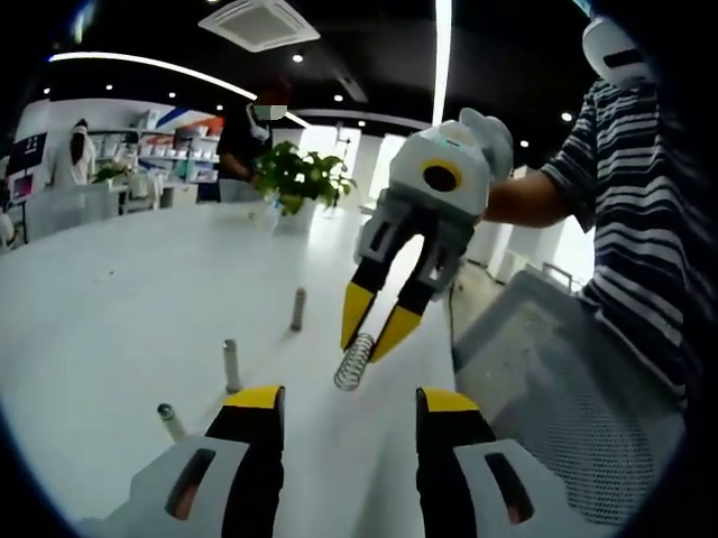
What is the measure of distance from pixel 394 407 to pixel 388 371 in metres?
0.056

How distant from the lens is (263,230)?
764 mm

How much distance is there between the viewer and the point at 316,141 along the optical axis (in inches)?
190.95

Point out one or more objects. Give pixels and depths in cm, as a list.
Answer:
- held spring (352,362): 15.5 cm
- potted plant (298,173): 75.9 cm

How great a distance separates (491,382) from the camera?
245 mm

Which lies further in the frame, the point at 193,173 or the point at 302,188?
the point at 193,173

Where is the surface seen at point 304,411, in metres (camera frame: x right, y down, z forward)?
(-0.045, 0.121, 0.188)

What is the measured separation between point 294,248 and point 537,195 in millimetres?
586

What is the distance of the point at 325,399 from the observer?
8.20 inches

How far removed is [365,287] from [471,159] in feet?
0.368

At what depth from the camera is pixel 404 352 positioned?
309 mm

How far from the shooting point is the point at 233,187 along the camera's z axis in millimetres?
1210

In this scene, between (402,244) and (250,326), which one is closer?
(402,244)

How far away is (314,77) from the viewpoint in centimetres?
307.7

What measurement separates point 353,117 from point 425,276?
541.5cm

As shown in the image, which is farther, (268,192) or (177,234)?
(268,192)

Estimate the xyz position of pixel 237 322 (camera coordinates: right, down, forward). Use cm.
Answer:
(-15.5, 5.8, 28.3)

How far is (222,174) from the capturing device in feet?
3.859
